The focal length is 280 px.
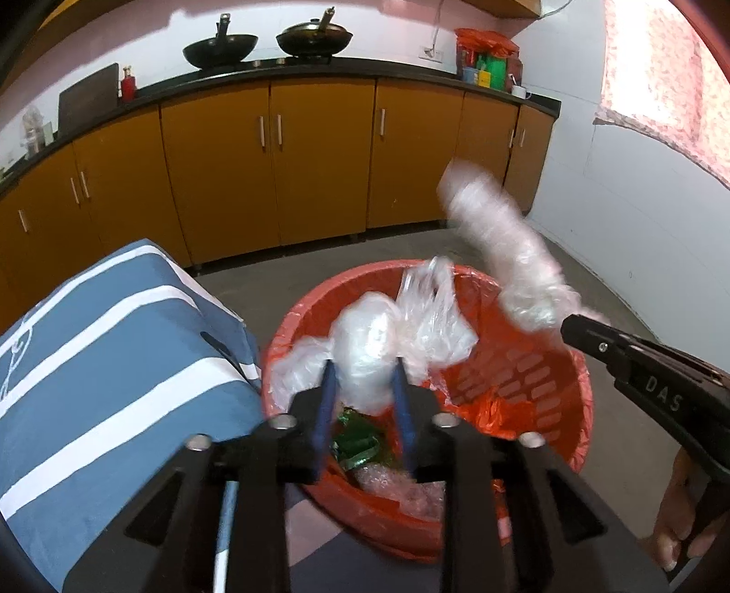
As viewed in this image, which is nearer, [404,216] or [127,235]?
[127,235]

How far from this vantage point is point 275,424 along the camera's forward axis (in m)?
0.074

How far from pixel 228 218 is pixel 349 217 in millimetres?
495

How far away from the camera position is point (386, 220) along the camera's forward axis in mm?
1235

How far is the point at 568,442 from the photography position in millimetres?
156

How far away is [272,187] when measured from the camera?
0.938 metres

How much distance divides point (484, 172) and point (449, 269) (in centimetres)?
134.5

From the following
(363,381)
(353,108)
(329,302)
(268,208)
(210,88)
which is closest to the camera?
(363,381)

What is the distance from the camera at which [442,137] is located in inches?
40.87

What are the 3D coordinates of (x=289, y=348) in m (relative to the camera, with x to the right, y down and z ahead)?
(-0.058, 0.039, 0.208)

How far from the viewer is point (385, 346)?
115mm

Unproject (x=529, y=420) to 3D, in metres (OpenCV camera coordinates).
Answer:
(0.161, 0.121, 0.223)

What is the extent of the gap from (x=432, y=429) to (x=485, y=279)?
0.259 meters

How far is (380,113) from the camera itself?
2.919 ft

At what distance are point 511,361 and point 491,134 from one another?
1245 mm

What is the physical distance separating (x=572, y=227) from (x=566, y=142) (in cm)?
50.2

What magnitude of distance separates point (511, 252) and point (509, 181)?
148.2 cm

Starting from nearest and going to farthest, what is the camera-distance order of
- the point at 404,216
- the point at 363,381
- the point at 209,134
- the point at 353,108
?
the point at 363,381 < the point at 209,134 < the point at 353,108 < the point at 404,216

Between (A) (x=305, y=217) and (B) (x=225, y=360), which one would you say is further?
(A) (x=305, y=217)

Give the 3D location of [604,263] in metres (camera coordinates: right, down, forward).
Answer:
(1.319, -0.179, 1.136)

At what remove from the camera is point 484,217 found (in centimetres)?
16.6

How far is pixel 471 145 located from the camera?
1105 mm
